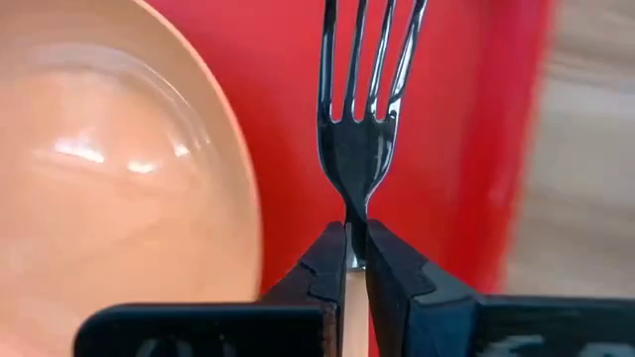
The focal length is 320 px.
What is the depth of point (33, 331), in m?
0.199
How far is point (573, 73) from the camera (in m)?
0.142
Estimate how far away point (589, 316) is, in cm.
3.5
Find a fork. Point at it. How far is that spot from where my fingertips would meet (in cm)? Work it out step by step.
Where the fingertips would meet: pixel (354, 235), depth ≈ 10.9 cm
Fork: pixel (355, 143), depth ≈ 10.3 cm
Ahead = object depth - fingertip depth = 10.3 - 10.9 = -0.6 cm
Right of the fingertips ≈ 0.0 cm
Down from the fingertips ≈ -3.0 cm
Total distance = √(ahead² + right² + down²) = √((-0.6)² + 0.0² + (-3.0)²) = 3.1 cm
